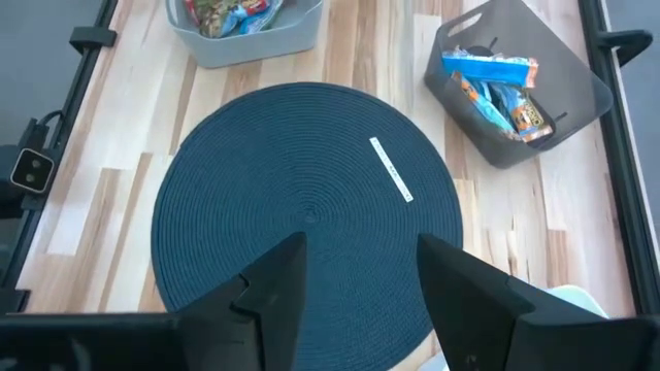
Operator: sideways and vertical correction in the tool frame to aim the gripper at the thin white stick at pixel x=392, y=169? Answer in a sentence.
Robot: In the end effector's frame, pointing the fingers straight at the thin white stick at pixel x=392, y=169 calls for a shift of 6.9 cm to the right and 7.5 cm down.
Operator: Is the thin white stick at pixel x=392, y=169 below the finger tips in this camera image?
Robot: No.
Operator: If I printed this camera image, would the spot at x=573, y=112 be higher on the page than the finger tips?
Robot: Yes.
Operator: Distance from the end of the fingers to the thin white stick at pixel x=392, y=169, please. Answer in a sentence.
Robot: The thin white stick at pixel x=392, y=169 sits 33.9 cm from the gripper's fingertips.
